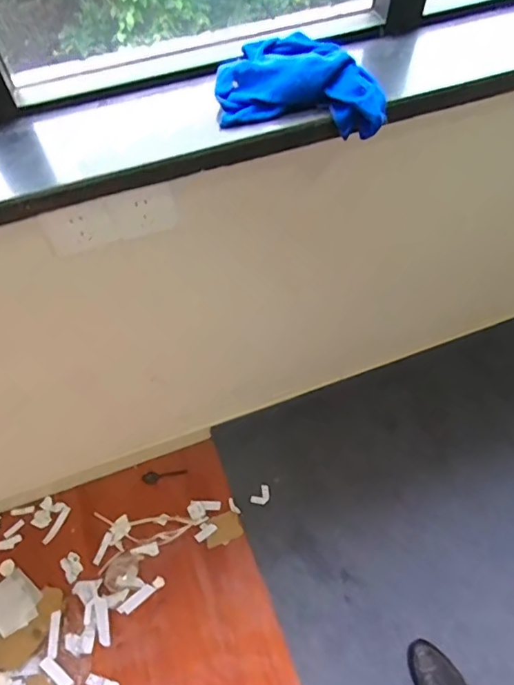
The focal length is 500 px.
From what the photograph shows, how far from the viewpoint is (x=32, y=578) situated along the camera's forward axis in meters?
1.252

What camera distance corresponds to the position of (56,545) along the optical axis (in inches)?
50.75

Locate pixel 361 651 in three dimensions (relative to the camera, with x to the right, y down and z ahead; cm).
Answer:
(24.4, 72.0, 116.6)

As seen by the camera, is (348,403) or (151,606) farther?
(348,403)

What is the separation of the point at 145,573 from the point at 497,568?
886 mm

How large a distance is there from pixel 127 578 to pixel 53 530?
0.784 ft

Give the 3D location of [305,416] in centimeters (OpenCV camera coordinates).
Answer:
(13.8, 20.8, 140.8)

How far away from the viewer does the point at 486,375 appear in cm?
147.3

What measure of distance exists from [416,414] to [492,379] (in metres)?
0.250

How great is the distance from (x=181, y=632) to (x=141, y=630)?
3.87 inches

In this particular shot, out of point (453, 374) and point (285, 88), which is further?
point (453, 374)

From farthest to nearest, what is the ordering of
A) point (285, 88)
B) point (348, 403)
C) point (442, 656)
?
point (348, 403), point (442, 656), point (285, 88)

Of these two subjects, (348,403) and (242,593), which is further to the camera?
(348,403)

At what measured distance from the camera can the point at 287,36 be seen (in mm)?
657

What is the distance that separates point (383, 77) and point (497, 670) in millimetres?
1246

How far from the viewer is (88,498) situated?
134.4cm

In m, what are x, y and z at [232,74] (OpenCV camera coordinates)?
(-0.031, -0.335, 0.627)

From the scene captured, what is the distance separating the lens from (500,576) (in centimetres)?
125.1

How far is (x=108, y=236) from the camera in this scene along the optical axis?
701 mm

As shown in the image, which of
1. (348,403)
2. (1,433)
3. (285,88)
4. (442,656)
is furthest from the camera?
(348,403)

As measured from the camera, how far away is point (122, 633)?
1194 mm

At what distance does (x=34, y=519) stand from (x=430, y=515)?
41.51 inches

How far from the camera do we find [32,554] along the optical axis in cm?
128.0
